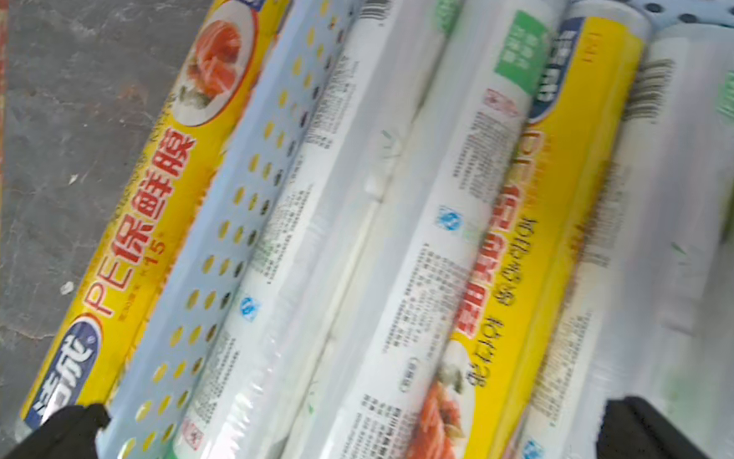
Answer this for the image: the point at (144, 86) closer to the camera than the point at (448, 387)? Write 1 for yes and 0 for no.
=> 0
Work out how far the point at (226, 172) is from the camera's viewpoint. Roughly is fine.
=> 23 centimeters
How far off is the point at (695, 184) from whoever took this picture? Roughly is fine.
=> 24 centimeters
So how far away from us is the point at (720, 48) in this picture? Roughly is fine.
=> 24 centimeters
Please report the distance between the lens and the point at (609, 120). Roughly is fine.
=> 25 centimeters
